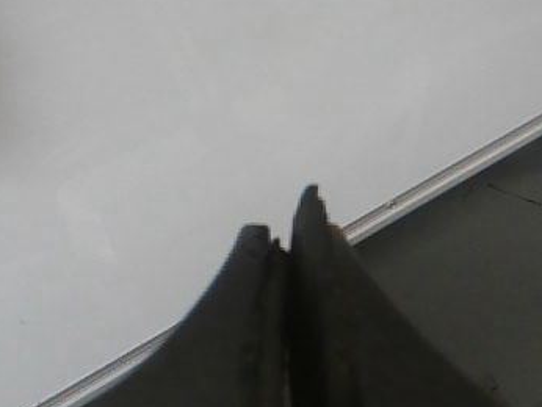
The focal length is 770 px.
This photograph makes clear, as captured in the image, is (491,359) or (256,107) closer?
(256,107)

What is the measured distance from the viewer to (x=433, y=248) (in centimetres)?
130.3

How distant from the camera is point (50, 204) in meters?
0.428

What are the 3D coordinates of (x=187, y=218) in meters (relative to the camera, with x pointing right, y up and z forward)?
(-0.051, -0.009, 0.473)

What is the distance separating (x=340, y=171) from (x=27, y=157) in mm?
202

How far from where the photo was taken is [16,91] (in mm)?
391

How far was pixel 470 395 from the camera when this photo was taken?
7.5 centimetres

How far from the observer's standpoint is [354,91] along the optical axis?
0.486 metres

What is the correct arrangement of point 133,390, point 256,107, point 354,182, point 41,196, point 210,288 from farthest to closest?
point 354,182 > point 256,107 > point 41,196 > point 210,288 > point 133,390

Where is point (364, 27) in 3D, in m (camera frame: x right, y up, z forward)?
(0.058, 0.109, 0.467)

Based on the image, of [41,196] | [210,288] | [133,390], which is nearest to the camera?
[133,390]

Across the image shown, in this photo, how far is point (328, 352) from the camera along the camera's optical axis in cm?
8.8

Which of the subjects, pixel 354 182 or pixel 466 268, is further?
pixel 466 268

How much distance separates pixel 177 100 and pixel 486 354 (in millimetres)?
925

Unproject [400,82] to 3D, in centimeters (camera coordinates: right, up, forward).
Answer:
(8.5, 8.0, 49.9)

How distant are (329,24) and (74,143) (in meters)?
0.164

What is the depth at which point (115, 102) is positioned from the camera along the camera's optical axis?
417 mm

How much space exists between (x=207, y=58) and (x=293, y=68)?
0.187ft

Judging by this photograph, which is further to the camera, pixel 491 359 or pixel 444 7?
pixel 491 359

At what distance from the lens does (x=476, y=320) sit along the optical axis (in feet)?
4.094

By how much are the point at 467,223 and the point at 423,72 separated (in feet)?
2.818

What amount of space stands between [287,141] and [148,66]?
10.7 centimetres

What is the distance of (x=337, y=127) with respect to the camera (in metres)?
0.493
